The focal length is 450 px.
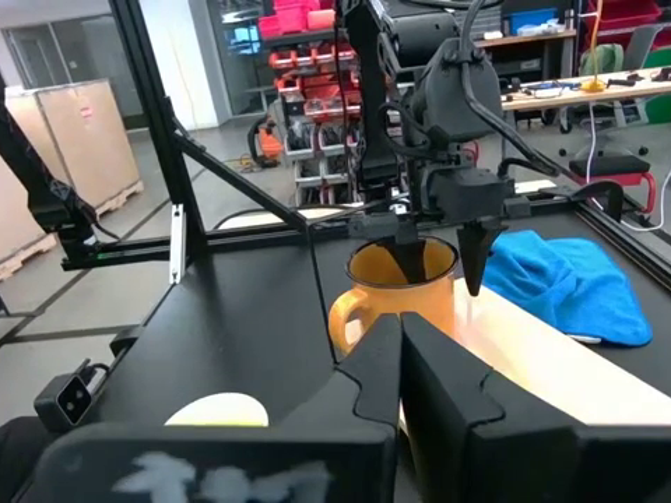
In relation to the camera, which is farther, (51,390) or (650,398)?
(51,390)

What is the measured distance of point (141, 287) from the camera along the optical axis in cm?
268.3

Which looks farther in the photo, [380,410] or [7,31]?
[7,31]

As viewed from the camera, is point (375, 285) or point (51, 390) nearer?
point (375, 285)

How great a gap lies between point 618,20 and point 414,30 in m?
3.879

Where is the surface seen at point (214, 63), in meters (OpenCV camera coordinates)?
(-1.343, -2.101, 5.096)

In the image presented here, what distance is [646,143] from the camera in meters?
3.116

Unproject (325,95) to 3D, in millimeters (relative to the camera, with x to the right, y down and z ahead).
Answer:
(-46, -736, 2138)

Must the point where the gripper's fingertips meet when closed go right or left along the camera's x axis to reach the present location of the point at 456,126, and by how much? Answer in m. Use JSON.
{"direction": "right", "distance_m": 0.080}

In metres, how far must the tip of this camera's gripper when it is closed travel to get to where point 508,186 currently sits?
0.319

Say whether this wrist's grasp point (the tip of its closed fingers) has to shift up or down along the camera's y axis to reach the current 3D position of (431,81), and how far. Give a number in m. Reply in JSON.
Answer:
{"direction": "up", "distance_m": 0.153}

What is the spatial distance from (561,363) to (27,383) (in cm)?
225.7

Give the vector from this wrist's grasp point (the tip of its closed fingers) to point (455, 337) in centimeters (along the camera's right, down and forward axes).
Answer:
(11.0, 7.1, 35.7)

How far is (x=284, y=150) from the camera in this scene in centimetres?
217.7

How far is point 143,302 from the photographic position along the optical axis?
2.504 m

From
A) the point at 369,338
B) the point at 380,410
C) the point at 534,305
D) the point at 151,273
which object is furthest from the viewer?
the point at 151,273

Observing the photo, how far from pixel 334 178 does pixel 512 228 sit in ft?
4.936

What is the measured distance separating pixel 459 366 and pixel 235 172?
791mm

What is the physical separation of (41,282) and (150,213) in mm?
951

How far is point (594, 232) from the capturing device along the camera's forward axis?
0.693 m

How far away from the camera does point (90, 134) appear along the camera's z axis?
11.535 ft

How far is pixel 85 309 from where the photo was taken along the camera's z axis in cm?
252.6

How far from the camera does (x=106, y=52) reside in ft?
15.239

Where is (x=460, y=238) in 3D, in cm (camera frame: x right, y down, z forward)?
(13.4, -1.4, 47.5)

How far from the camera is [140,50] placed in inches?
28.05

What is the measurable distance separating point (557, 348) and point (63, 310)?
2.737 meters

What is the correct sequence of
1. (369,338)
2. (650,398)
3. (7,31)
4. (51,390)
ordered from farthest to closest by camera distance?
(7,31), (51,390), (650,398), (369,338)
